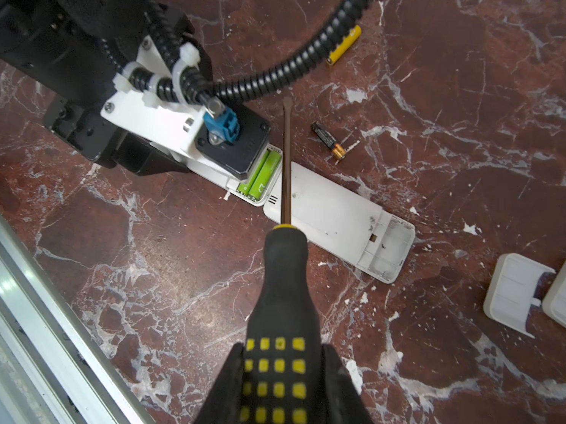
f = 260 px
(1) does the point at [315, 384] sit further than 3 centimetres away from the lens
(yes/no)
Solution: yes
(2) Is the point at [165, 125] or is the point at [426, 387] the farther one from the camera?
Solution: the point at [426, 387]
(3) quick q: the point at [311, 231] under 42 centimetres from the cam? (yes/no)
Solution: yes
